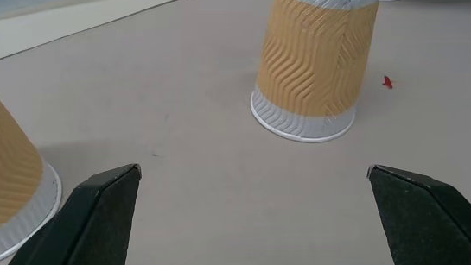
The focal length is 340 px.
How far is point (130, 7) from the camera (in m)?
0.335
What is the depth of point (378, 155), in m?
0.207
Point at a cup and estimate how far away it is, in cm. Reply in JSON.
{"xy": [324, 7], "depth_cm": 17.1}
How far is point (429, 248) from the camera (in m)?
0.074
